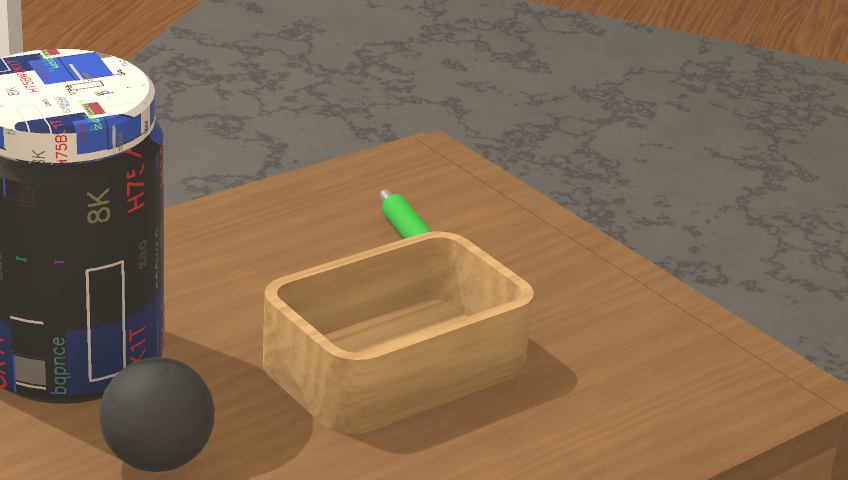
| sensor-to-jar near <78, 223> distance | 25 inches. |
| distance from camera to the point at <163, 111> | 60 inches. |
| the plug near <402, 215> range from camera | 31 inches. |
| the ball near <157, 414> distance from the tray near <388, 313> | 6 inches. |
